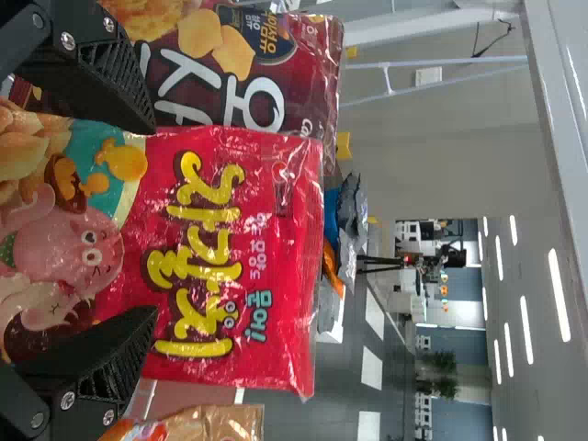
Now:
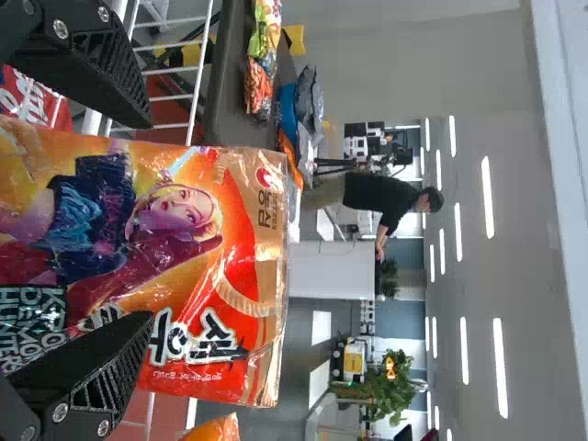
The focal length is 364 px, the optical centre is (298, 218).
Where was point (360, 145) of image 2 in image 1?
[412, 230]
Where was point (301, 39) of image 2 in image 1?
[347, 145]
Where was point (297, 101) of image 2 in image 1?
[339, 208]
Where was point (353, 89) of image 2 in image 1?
[400, 189]
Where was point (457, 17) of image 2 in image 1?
[507, 125]
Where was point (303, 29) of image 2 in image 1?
[349, 137]
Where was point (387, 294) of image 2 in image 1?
[445, 393]
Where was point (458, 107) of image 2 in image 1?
[515, 208]
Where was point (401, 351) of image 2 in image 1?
out of view
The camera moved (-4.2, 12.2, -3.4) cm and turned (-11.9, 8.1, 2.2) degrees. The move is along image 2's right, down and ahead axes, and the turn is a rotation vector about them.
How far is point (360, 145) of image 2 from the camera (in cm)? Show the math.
Match in image 1: (412, 230)
Lens distortion: small
With the camera's turn undone = (412, 230) rotated by (11.9, -8.1, -2.2) degrees = (358, 151)
Disparity in y = 151 - 145 = 6 px, too small to triangulate
Depth: about 735.4 cm
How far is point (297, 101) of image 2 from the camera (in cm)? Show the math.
Match in image 1: (339, 208)
Lens distortion: small
With the camera's turn undone = (339, 208) rotated by (11.9, -8.1, -2.2) degrees = (286, 130)
Disparity in y = 130 - 101 = 29 px
Pixels from centre = 130 - 218 = -88 px
Depth = (focal length * move down - pixels from centre * move ahead) / disparity = (364 * 12.2 - (-88) * (-3.4)) / 29 = (4440.8 - 299.2) / 29 = 4141.6 / 29 = 142.8 cm
